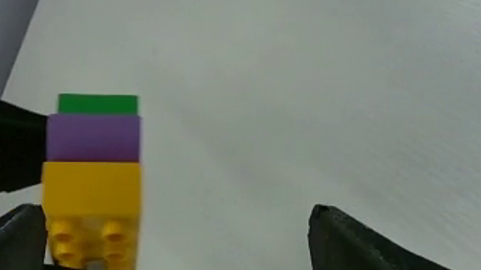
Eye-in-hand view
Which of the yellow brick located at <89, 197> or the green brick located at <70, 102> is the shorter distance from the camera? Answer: yellow brick
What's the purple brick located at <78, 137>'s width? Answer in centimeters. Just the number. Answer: 1.6
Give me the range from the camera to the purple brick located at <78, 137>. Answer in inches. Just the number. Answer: 7.7
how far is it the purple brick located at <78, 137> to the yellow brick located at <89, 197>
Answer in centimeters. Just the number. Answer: 2.5
